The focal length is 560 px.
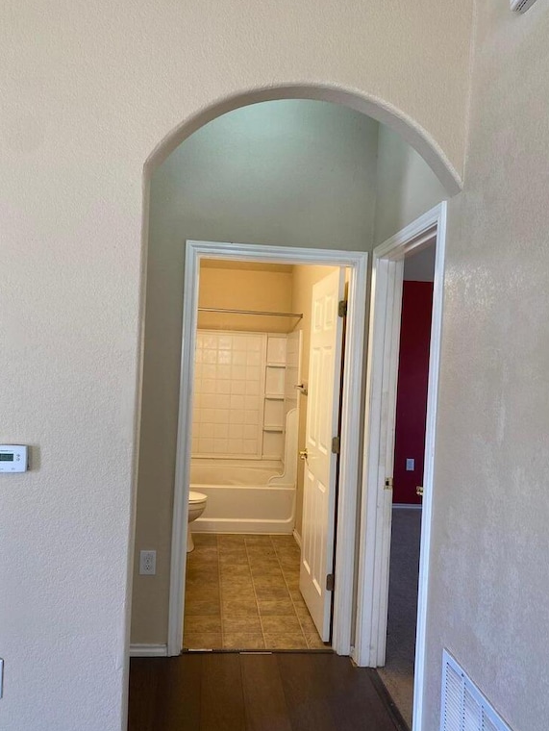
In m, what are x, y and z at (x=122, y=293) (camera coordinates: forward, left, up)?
(1.66, 0.45, 0.21)

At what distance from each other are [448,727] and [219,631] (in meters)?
1.59

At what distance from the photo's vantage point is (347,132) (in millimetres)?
2865

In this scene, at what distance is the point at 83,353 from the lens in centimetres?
165

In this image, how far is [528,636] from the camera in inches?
51.3

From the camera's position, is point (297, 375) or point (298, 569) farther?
point (297, 375)

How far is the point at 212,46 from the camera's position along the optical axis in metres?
1.70

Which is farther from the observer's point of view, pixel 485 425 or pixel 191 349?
pixel 191 349

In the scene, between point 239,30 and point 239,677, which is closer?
point 239,30

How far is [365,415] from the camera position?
2.79 m

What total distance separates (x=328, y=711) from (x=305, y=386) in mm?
2563

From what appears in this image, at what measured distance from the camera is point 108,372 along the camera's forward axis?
5.44ft

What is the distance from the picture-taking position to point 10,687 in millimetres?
1600

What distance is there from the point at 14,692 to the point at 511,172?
2013 mm

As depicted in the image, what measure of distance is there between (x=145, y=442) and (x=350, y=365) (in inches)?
43.0

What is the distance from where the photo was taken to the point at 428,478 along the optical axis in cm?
194

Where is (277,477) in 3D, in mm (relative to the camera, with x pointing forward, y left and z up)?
(5000, -26, -1003)

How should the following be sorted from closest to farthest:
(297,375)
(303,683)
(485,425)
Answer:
(485,425) < (303,683) < (297,375)

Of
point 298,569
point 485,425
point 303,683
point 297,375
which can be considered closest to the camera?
point 485,425

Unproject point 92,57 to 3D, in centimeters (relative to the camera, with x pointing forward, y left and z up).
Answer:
(166, 53, 90)

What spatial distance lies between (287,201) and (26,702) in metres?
2.31

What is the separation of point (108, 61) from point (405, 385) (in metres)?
4.85

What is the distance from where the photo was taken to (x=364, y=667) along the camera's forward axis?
2.71 metres
